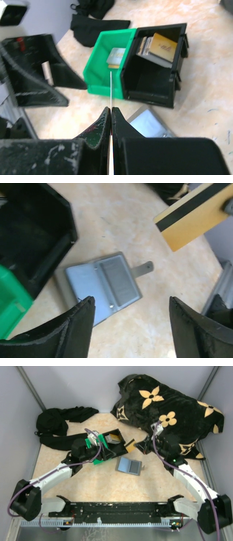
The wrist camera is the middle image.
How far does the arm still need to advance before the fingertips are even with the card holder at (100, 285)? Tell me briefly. Estimated 4.5 inches.
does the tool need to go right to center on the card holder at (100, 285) no
